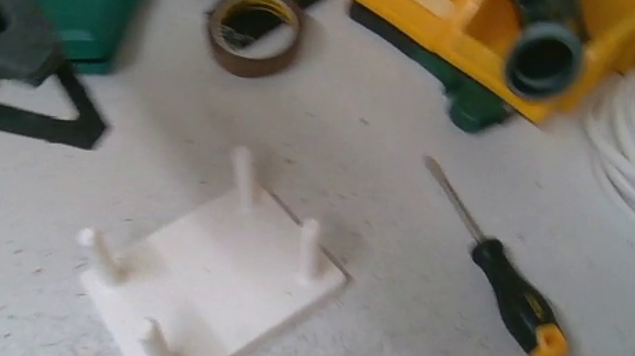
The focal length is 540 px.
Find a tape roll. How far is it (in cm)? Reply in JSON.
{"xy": [271, 0], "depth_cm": 54.6}
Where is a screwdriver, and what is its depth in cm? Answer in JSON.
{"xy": [525, 311], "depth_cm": 34.7}
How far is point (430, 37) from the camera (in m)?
0.502
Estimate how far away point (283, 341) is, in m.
0.370
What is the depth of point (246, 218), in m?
0.426
